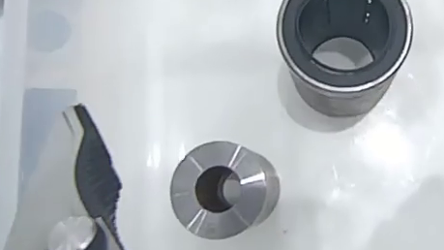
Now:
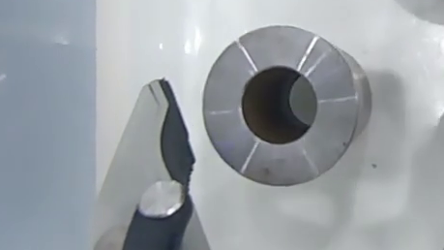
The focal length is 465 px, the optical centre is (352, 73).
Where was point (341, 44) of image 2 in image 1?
[256, 149]
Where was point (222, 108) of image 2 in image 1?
[182, 192]
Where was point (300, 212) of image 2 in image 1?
out of view
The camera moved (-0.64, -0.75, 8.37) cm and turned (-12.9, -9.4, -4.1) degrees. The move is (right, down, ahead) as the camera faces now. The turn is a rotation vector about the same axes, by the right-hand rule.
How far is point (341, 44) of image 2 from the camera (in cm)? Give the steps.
In image 1: (256, 149)
Lens distortion: small
Corrected for the turn = (256, 149) rotated by (12.9, 9.4, 4.1) degrees = (333, 39)
Shift in x = 333 − 341 = -8 px, too small to triangulate
Depth by eye ≈ 15.7 cm
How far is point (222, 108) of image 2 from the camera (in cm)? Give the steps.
In image 1: (182, 192)
Lens distortion: small
Corrected for the turn = (182, 192) rotated by (12.9, 9.4, 4.1) degrees = (264, 73)
Shift in x = 264 − 222 = 42 px
Pixels from centre = 264 − 352 = -88 px
Depth = (focal length × move right − pixels from centre × move ahead) ÷ shift = (465 × (-0.64) − (-88) × 8.37) ÷ 42 = (-297.6 − (-736.56)) ÷ 42 = 438.96 ÷ 42 = 10.5 cm
